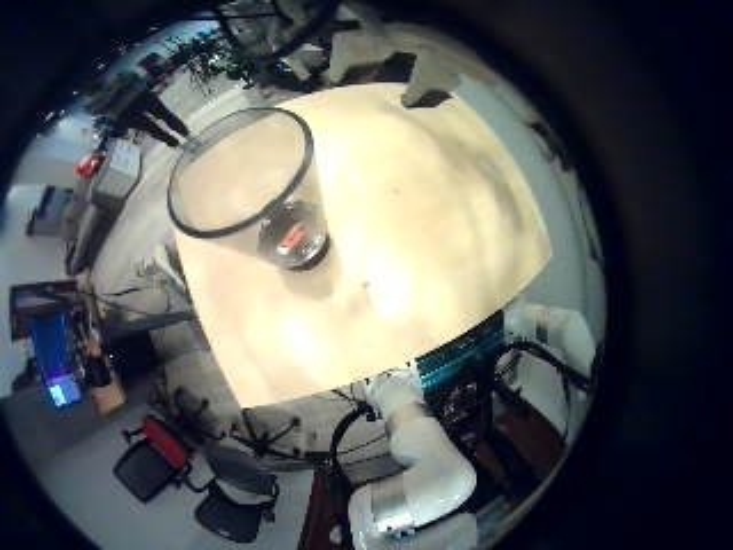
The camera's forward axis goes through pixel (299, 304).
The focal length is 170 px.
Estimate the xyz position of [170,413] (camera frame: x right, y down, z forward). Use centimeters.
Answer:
(-149.9, 127.3, 147.5)

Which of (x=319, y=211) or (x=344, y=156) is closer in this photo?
(x=319, y=211)

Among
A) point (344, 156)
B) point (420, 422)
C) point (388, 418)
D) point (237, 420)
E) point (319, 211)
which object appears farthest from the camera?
point (237, 420)

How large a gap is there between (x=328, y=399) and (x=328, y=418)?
17.9cm

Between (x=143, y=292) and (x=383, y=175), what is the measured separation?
2085 millimetres

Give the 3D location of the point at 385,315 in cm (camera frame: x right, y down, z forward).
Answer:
(17.3, 2.1, 31.9)

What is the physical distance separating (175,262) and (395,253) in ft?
4.19

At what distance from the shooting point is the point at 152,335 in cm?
139.8

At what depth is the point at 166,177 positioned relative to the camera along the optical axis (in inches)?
47.23

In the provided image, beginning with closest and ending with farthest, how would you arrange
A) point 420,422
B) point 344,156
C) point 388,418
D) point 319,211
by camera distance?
point 319,211 → point 420,422 → point 388,418 → point 344,156

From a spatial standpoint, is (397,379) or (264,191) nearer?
(264,191)

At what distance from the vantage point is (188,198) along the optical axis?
0.10 m

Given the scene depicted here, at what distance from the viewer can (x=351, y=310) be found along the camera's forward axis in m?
0.33

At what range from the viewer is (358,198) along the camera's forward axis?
0.31 m

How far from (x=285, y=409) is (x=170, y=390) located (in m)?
1.29

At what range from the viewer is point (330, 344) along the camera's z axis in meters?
0.35

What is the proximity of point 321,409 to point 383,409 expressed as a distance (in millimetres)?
1023

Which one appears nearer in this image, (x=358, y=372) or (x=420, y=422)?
(x=420, y=422)

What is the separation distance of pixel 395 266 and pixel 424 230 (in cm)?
10.8

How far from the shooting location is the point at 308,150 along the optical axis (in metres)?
0.08

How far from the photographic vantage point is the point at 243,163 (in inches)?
3.52

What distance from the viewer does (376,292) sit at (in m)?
0.32

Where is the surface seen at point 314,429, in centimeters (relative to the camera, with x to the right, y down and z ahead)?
(12.6, 100.0, 117.9)
